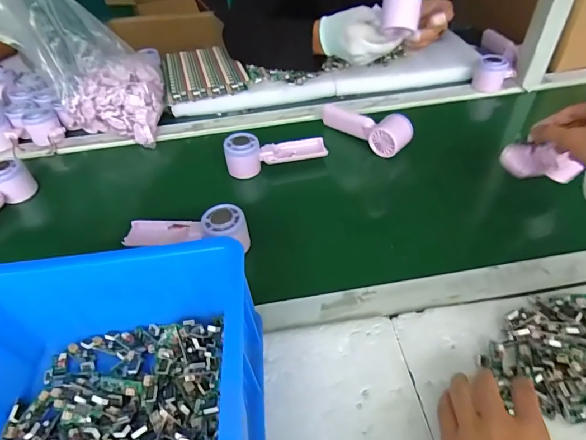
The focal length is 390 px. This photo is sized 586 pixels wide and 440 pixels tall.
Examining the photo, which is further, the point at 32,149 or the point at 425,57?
the point at 425,57

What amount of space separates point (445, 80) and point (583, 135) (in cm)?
41.6

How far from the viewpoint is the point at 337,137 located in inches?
28.28

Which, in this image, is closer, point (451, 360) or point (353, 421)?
point (353, 421)

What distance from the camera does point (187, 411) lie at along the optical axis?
335 mm

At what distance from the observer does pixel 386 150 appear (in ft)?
2.10

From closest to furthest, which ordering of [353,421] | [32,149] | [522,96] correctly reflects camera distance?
[353,421] < [32,149] < [522,96]

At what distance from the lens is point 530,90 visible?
77.4cm

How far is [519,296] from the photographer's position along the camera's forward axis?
0.43 m

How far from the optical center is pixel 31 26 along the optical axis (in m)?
0.62

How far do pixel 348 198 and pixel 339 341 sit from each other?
51.9 centimetres

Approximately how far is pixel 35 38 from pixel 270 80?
401mm

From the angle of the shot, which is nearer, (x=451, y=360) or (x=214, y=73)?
(x=451, y=360)

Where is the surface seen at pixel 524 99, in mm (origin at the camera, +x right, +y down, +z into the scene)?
(471, -245, 791)

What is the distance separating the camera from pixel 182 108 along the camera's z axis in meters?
0.75

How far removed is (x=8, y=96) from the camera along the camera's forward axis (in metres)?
0.77

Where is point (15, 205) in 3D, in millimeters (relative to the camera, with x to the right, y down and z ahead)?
(-446, -23, 625)

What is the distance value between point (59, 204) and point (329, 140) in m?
0.55

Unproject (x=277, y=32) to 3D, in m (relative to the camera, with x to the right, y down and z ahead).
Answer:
(-0.033, -0.393, 0.816)

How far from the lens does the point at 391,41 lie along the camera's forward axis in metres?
0.62

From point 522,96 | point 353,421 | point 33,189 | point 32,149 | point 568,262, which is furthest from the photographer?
point 522,96

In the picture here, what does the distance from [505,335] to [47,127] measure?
78.2 centimetres

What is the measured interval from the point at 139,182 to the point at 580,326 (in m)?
0.79
